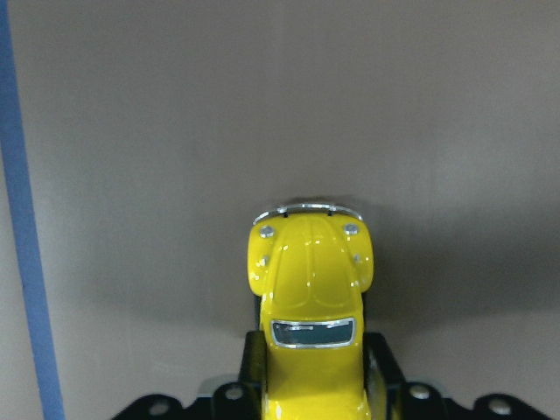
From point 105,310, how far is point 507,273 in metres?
0.17

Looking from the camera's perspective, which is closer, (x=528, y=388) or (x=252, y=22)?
(x=252, y=22)

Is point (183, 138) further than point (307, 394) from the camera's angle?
Yes

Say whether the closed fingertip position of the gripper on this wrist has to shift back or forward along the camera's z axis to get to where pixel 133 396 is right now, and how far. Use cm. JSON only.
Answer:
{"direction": "forward", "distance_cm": 2.2}

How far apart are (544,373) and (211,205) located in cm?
16.5

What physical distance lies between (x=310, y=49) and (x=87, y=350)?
0.16 metres

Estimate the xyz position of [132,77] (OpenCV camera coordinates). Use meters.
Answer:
(-0.058, -0.052, 0.158)

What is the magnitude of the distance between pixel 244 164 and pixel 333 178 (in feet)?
0.12

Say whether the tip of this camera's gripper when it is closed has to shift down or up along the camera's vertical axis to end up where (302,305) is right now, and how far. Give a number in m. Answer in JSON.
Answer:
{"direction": "up", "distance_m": 0.024}

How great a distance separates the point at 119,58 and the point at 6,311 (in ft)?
0.39

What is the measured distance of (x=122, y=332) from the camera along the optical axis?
6.96 inches

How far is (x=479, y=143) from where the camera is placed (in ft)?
0.53

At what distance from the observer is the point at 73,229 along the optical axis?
16.9cm

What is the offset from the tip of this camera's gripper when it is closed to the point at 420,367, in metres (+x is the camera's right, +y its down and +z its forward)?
(0.049, 0.012, 0.019)

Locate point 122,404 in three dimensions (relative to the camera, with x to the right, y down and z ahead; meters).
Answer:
(-0.072, 0.087, 0.183)

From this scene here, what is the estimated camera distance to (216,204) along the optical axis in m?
0.17

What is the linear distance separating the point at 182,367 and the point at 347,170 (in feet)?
0.37

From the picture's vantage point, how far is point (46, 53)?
6.17 inches

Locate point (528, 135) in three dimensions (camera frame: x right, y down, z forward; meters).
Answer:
(0.098, -0.031, 0.162)

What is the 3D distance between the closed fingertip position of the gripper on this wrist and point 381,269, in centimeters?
4.5

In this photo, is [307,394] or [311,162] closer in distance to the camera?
[307,394]

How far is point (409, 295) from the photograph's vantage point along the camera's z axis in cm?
17.3

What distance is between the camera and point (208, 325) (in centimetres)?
17.6

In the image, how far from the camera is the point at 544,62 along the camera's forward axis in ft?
0.52

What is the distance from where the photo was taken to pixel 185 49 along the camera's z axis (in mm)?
156
